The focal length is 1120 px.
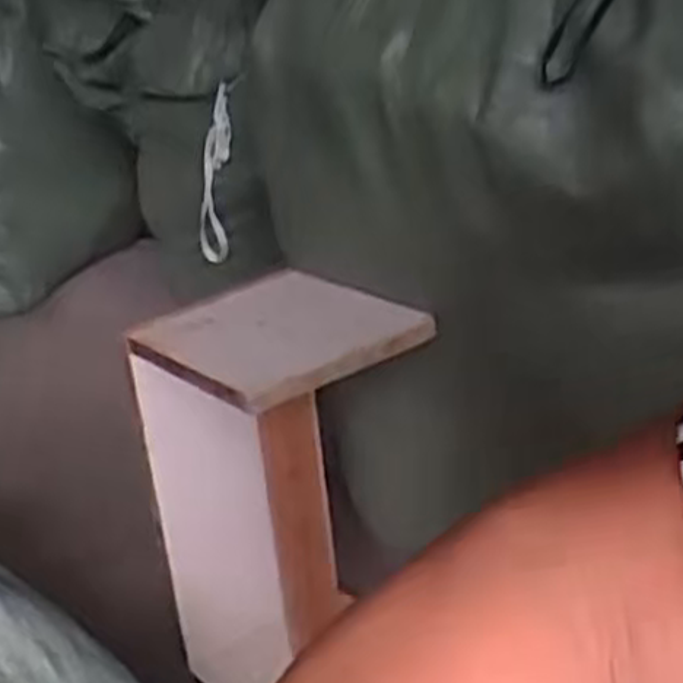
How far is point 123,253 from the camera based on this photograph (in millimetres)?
2557

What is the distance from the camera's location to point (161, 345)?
106.6 cm

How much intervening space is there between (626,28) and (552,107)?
83mm

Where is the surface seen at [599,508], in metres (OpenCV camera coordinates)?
(0.065, 0.042, 0.288)

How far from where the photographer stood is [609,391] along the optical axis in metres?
0.826

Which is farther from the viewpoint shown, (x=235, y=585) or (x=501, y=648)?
(x=235, y=585)

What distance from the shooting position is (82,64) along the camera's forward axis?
2057mm

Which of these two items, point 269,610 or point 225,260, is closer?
point 269,610

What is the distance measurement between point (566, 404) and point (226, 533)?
0.469 meters

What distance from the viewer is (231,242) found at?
1.687 m

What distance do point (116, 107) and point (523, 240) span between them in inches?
51.13

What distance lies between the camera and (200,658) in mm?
1276

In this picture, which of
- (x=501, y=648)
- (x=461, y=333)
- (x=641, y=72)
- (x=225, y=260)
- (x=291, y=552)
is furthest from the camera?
(x=225, y=260)

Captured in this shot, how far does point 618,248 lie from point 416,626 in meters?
0.574

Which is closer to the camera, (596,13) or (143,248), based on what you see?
(596,13)

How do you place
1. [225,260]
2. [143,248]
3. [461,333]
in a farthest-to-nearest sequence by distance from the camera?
1. [143,248]
2. [225,260]
3. [461,333]

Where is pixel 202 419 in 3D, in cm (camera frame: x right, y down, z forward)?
(-13.1, 7.3, 104.5)

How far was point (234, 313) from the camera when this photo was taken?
1.084 meters

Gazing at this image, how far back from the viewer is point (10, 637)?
83.9cm

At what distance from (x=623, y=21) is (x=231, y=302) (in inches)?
18.23

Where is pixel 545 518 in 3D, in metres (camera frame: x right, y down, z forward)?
(0.053, 0.046, 0.294)

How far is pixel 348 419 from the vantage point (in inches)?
44.25
